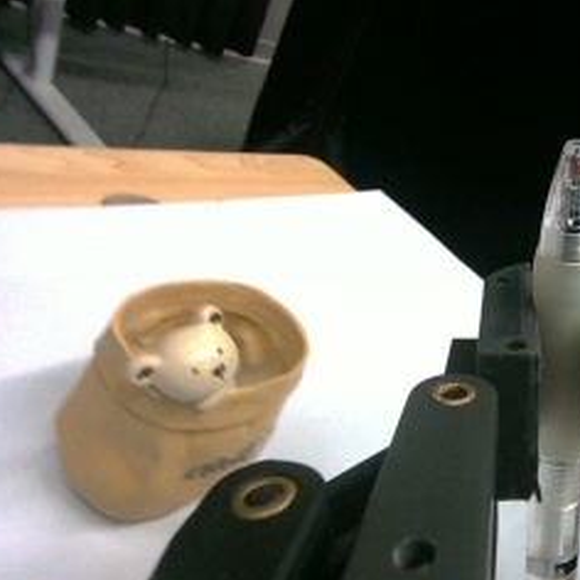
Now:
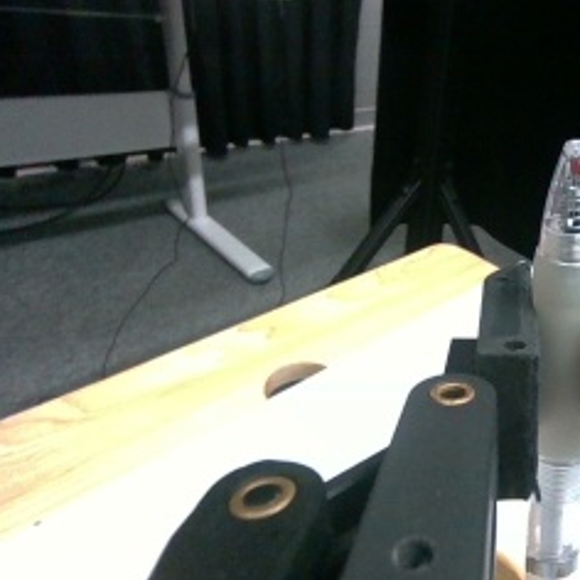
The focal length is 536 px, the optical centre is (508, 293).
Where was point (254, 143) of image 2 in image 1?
[131, 31]
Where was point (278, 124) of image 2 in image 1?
[167, 21]
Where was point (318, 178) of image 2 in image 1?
[198, 91]
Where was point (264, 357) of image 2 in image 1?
[104, 180]
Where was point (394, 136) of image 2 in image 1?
[290, 75]
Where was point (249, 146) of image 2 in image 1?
[124, 31]
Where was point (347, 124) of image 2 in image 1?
[246, 50]
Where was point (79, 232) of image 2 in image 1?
out of view
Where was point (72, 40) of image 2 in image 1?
out of view
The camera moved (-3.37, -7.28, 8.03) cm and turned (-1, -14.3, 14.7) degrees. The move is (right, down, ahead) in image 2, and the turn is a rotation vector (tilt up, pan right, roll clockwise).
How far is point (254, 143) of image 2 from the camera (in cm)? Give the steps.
In image 1: (131, 31)
Lens distortion: small
Corrected for the turn = (131, 31) rotated by (1, 14.3, -14.7) degrees = (256, 131)
Disparity in y = 131 - 143 = -12 px
Pixels from centre = 131 - 293 = -162 px
Depth = (focal length * move down - pixels from centre * move ahead) / disparity = (536 * (-7.28) - (-162) * 8.03) / (-12) = (-3902.08 - (-1300.86)) / (-12) = -2601.22 / (-12) = 216.8 cm
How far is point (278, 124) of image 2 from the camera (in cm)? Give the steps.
In image 1: (167, 21)
Lens distortion: small
Corrected for the turn = (167, 21) rotated by (1, 14.3, -14.7) degrees = (280, 113)
Disparity in y = 113 - 124 = -11 px
Pixels from centre = 113 - 293 = -180 px
Depth = (focal length * move down - pixels from centre * move ahead) / disparity = (536 * (-7.28) - (-180) * 8.03) / (-11) = (-3902.08 - (-1445.4)) / (-11) = -2456.68 / (-11) = 223.3 cm
